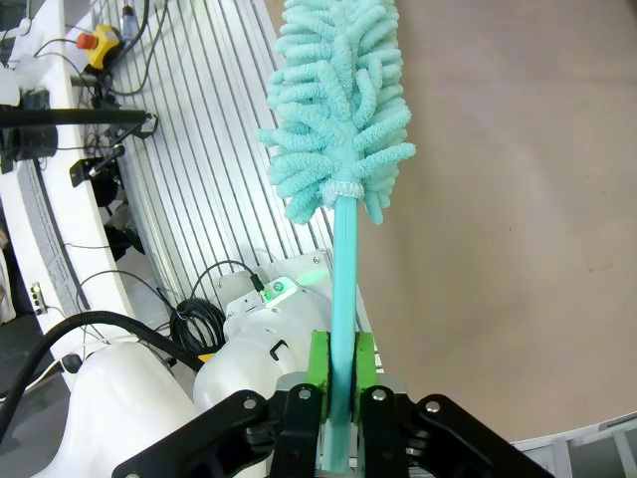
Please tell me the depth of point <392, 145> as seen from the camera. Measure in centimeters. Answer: I'd estimate 13.7 cm.
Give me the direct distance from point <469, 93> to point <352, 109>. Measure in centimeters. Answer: That's roughly 23.4 cm.
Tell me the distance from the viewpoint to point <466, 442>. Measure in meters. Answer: Maybe 0.081 m.
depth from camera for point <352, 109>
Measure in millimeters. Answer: Depth: 134 mm.
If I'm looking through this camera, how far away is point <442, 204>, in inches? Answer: Close to 13.6 in.
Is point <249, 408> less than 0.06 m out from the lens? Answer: No
